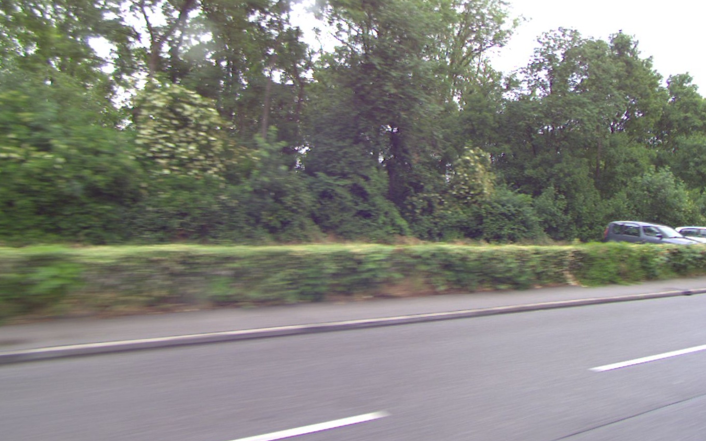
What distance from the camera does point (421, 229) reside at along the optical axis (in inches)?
1196

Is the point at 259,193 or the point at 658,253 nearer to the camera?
the point at 658,253

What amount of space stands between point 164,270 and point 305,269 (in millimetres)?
2394

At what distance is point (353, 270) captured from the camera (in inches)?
385

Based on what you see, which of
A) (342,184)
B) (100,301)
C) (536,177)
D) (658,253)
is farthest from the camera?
(536,177)

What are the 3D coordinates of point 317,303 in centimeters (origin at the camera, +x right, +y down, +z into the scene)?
(-63, 141, 905)

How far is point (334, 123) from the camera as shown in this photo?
26659mm

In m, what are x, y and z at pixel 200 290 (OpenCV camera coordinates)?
(-2.45, 1.08, 8.21)

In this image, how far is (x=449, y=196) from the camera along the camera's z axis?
31337mm

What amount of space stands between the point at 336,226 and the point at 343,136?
16.3ft

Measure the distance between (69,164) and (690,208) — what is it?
38666mm

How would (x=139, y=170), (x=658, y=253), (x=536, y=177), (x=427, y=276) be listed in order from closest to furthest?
(x=427, y=276), (x=658, y=253), (x=139, y=170), (x=536, y=177)

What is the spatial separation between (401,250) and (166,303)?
184 inches

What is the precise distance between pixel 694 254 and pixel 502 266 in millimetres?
9618

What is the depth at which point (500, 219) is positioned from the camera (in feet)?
100

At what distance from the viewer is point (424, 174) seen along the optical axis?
105 ft

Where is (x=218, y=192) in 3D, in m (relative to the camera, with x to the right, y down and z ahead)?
(-5.52, -1.10, 20.99)

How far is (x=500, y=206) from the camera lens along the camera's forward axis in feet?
99.9

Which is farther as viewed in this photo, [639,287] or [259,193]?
[259,193]

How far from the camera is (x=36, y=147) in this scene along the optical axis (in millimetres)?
17960

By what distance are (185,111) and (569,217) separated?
85.5 feet

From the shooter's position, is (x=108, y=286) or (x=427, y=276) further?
(x=427, y=276)

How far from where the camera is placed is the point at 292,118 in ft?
98.6
